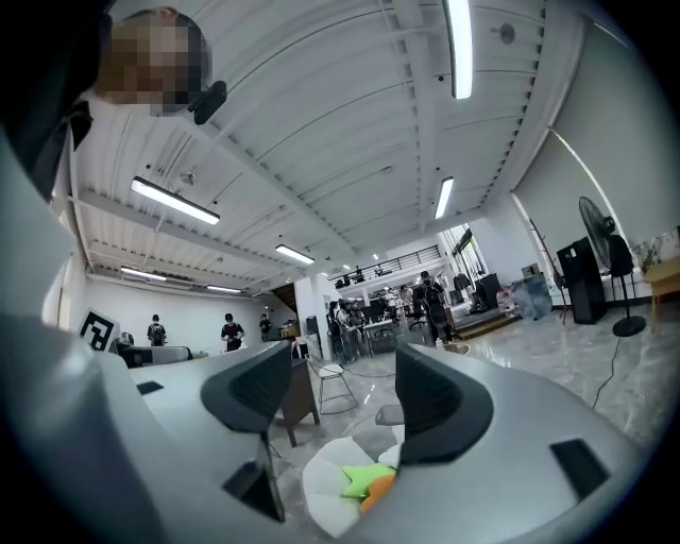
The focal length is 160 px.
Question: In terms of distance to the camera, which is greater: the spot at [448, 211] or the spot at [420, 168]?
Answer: The spot at [448, 211].

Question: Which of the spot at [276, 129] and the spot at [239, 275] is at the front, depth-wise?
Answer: The spot at [276, 129].

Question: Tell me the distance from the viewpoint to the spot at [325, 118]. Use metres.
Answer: ~1.25 meters.

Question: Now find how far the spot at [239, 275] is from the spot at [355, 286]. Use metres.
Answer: ~3.66 meters.

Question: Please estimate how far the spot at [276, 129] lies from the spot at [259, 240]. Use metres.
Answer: ~2.20 meters.

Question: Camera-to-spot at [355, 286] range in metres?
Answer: ~5.22 meters.

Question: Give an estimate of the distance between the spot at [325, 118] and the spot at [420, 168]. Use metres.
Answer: ~1.56 meters.

